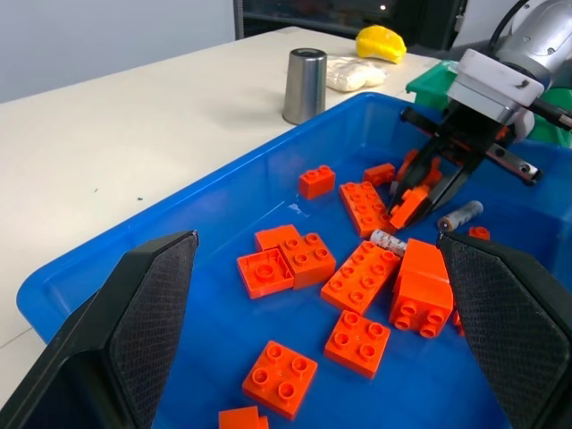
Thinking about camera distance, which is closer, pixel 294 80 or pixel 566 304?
pixel 566 304

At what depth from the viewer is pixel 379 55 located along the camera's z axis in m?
0.68

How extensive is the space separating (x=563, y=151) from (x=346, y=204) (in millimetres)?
186

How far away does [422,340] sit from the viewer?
8.33 inches

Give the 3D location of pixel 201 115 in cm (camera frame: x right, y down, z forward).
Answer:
(-10.8, -13.3, 46.5)

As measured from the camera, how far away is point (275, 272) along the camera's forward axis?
241mm

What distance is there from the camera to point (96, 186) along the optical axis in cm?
33.8

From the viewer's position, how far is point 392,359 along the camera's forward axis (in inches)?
7.97

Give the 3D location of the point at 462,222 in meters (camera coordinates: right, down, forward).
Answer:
(0.149, 0.005, 0.291)

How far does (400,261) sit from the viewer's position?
10.13 inches

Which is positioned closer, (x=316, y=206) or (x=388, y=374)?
(x=388, y=374)

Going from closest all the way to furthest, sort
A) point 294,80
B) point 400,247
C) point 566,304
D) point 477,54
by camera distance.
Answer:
point 566,304 < point 477,54 < point 400,247 < point 294,80

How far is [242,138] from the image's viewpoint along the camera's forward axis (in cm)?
41.6

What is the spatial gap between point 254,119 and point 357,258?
0.914ft

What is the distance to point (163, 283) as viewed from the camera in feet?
0.25

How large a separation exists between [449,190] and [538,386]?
0.24 m

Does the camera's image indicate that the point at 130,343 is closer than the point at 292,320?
Yes

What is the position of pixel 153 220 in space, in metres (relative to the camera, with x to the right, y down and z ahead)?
(-0.077, 0.002, 0.209)

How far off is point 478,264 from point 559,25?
0.26 metres

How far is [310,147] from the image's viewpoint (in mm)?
315

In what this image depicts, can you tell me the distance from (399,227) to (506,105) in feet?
0.35

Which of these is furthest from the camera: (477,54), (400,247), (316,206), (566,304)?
(316,206)

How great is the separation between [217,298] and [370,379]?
4.18 inches
